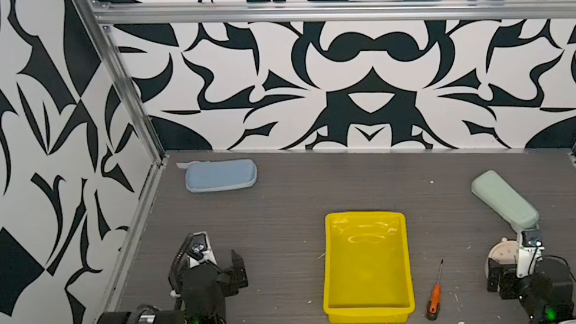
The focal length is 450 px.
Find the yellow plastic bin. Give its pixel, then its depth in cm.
(368, 278), 99.2 cm
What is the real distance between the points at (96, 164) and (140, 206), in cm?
21.3
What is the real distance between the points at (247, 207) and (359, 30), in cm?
50.7
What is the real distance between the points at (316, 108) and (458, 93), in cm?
36.8
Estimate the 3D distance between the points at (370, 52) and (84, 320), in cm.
86.8
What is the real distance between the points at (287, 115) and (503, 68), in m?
0.560
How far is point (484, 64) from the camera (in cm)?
108.3
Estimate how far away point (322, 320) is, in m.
0.916
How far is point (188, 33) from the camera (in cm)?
101.1
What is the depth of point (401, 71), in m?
1.100
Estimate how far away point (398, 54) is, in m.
1.057
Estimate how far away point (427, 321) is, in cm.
92.3
